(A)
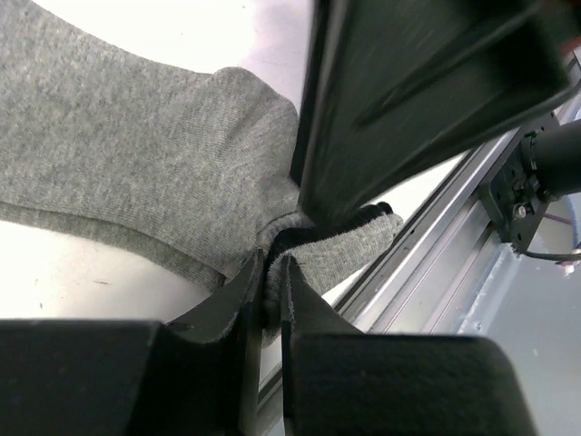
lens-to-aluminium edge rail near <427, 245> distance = 0.239 m
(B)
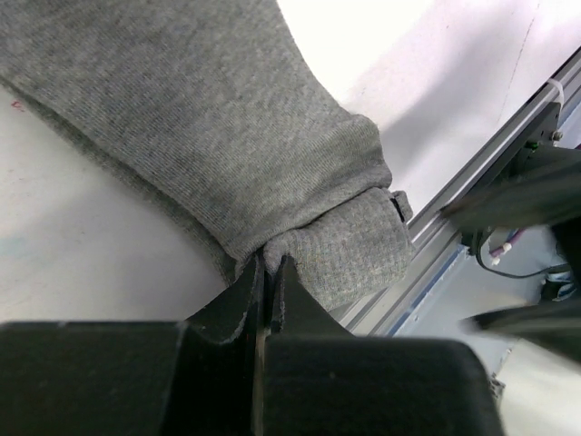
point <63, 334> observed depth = 0.033 m
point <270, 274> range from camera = 0.119 m
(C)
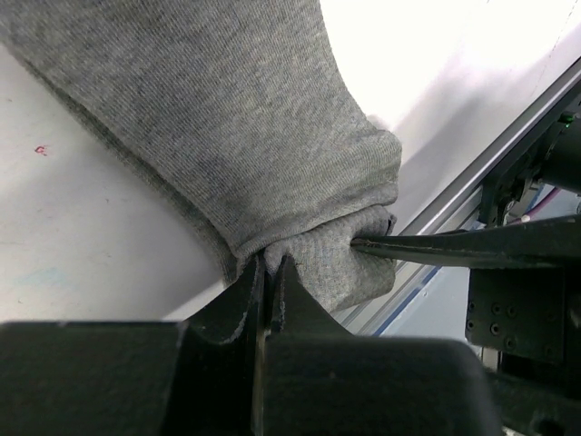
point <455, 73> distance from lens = 0.196 m
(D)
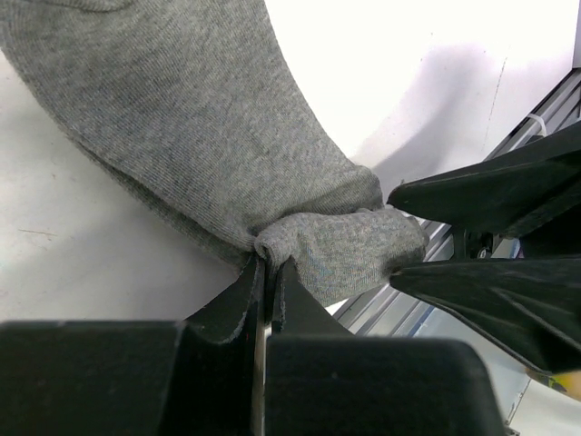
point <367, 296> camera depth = 0.233 m
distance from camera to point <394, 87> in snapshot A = 0.094 m
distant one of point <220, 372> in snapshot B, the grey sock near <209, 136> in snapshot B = the grey sock near <209, 136> in snapshot B
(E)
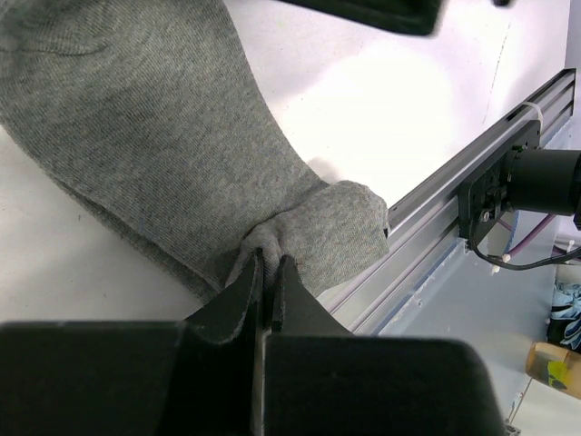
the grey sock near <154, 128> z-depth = 0.124 m
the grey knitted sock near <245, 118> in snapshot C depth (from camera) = 0.121 m
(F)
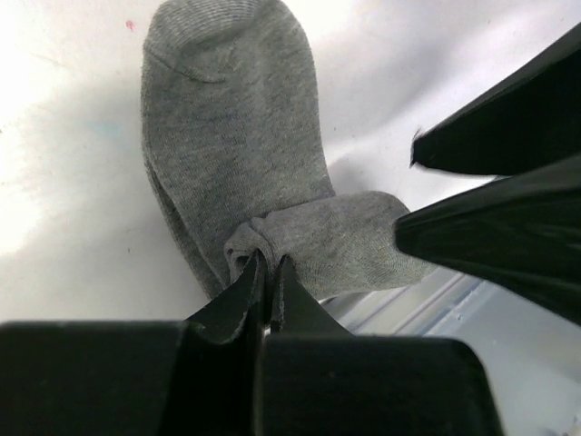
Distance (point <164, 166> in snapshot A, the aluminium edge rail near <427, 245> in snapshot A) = 0.175 m
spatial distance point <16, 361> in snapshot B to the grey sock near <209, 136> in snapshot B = 0.101 m
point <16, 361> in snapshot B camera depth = 0.032 m
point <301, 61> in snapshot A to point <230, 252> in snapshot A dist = 0.128 m
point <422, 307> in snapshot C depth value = 0.311 m
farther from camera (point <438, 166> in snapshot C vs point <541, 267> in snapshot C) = point <438, 166> in snapshot C
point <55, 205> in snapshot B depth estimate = 0.101 m
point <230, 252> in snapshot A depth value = 0.149 m
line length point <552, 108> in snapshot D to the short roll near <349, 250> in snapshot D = 0.428 m
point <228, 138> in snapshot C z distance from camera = 0.120 m
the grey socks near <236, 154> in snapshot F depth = 0.157 m
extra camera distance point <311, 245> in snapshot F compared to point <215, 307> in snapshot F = 0.065 m
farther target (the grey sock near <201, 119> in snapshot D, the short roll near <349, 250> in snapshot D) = the short roll
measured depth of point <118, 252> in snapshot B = 0.117 m
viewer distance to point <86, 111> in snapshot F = 0.124 m
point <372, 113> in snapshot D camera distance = 0.200 m
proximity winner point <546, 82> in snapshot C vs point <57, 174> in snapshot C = point <57, 174> in snapshot C
